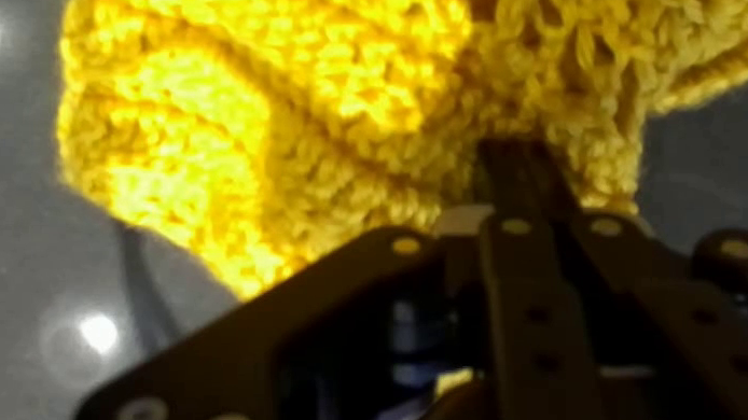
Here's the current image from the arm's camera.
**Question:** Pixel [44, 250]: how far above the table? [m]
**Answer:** Pixel [44, 250] is 0.000 m above the table.

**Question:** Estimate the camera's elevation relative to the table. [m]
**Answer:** The camera is 0.189 m above the table.

